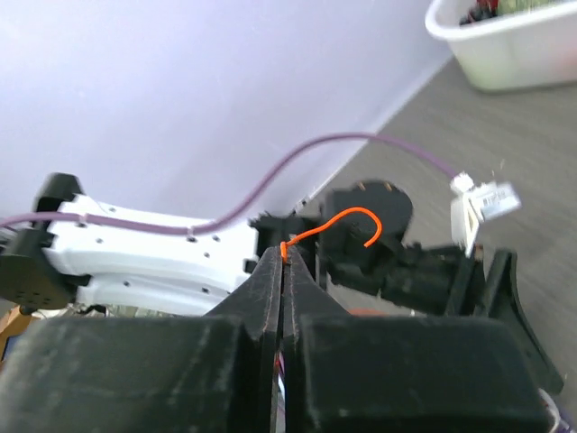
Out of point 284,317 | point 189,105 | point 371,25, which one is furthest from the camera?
point 371,25

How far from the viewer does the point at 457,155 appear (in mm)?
541

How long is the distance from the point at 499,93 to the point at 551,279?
31.0cm

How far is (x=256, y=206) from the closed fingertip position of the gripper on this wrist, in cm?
61.3

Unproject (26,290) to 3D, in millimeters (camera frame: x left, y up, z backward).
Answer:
(240, -68, -318)

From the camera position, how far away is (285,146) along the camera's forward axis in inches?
27.68

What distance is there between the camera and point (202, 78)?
579mm

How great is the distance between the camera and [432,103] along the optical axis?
0.63 meters

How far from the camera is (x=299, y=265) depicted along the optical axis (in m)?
0.12

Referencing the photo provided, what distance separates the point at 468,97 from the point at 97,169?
0.63 m

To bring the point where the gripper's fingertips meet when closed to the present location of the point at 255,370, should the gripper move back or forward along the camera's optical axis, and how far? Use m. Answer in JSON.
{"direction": "back", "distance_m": 0.098}

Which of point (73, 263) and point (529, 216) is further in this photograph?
point (529, 216)

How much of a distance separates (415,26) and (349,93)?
0.17m

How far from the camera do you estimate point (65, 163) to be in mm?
573

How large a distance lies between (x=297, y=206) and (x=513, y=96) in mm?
426

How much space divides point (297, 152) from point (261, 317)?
0.65 m

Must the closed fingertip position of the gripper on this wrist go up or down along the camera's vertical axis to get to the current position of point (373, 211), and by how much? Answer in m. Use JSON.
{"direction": "up", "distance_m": 0.021}

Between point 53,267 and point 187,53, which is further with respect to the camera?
point 187,53

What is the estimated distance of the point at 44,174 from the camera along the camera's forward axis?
570 mm

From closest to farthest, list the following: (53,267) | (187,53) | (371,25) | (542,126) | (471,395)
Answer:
(471,395) → (53,267) → (542,126) → (187,53) → (371,25)

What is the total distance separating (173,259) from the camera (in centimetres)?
30.5

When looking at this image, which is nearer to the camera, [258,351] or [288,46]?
[258,351]

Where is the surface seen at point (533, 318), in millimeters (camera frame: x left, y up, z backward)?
(-264, -111, -379)

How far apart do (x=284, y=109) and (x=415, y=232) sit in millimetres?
328

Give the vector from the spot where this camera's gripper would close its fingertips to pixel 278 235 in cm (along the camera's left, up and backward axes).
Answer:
(0.8, -0.1, -18.5)

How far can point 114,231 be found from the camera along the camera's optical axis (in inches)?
12.02

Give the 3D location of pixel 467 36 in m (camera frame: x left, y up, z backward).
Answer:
(-0.231, 0.233, -0.454)
